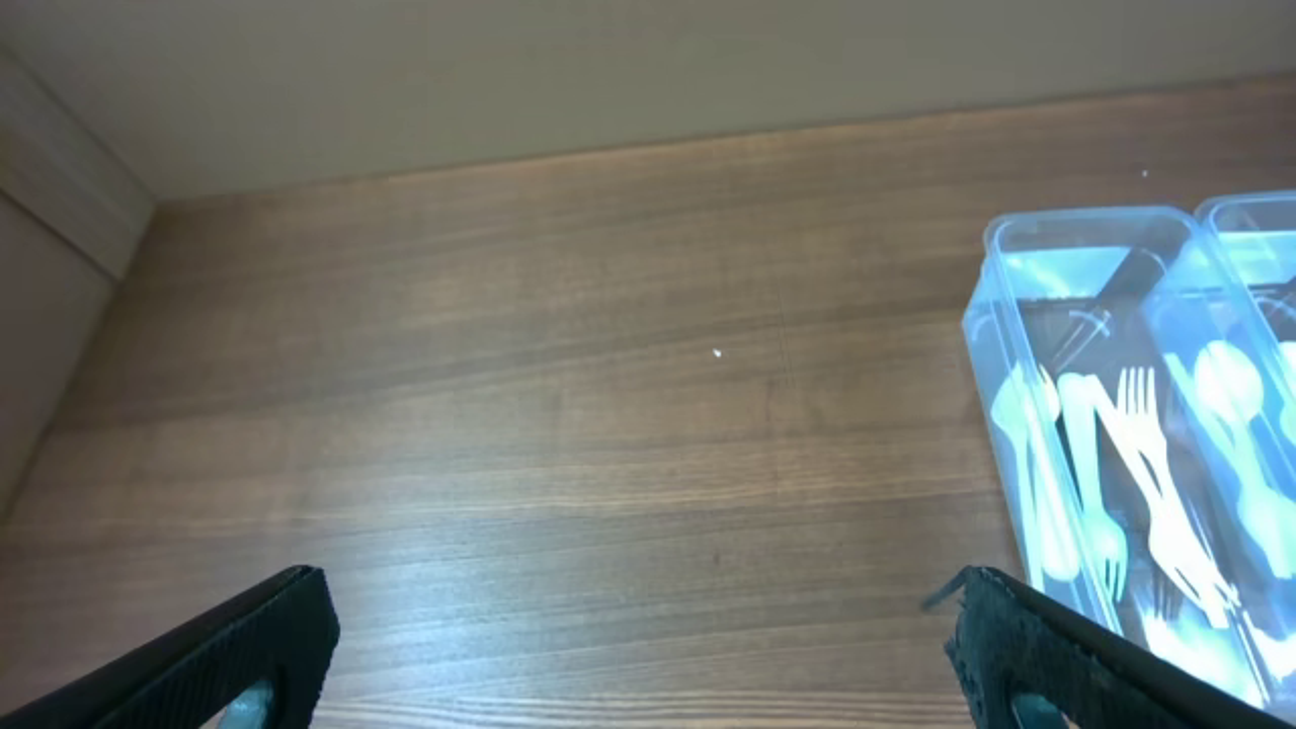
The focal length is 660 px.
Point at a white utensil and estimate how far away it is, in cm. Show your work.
Location: (1104, 535)
Endpoints: (1064, 376), (1120, 598)
Size in pixels = √((1120 − 1064)² + (598 − 376)²) = 229 px
Physical size ≈ 15.5 cm
Distance = focal length × physical size / size in pixels = 660 × 15.5 / 229 = 44.7 cm
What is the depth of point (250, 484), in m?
0.523
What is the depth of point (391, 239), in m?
0.644
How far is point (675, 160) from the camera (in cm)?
65.2
